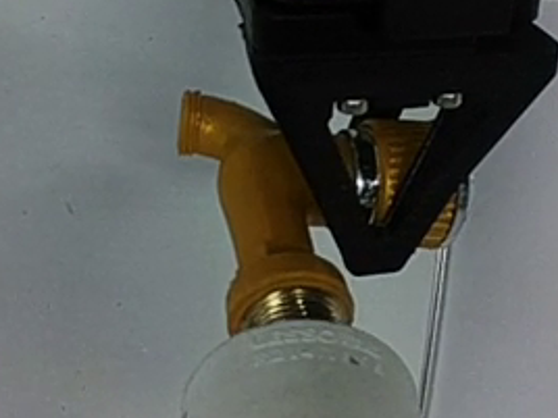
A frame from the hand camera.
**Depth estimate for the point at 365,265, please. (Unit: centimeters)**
Its depth is about 19.5 cm.

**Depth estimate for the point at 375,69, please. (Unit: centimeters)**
Its depth is about 14.1 cm.

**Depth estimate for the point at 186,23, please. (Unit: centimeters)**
Its depth is about 37.2 cm.

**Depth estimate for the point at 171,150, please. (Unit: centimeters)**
Its depth is about 37.7 cm.

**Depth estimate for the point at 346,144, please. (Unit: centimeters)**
Its depth is about 18.4 cm.

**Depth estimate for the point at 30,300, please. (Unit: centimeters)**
Its depth is about 32.6 cm.

